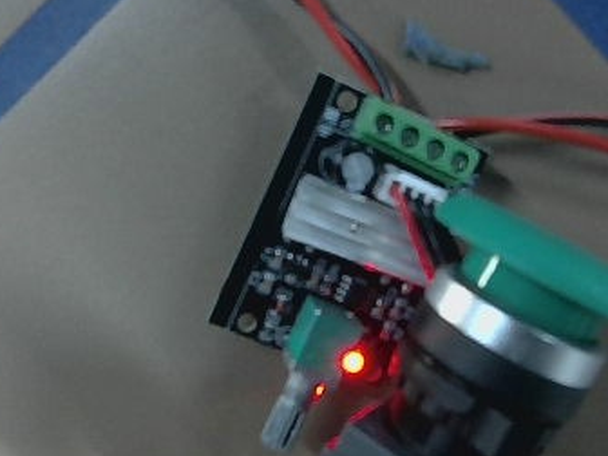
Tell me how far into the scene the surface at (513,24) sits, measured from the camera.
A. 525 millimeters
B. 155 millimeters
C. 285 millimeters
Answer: B
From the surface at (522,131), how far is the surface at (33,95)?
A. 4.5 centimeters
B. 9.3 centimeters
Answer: B
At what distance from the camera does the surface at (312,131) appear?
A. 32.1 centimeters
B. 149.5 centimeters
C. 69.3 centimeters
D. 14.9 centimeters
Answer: D
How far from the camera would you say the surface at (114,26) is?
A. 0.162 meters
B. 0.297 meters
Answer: A
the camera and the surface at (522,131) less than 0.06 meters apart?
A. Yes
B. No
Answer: B
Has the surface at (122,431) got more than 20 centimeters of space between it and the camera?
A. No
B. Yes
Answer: A
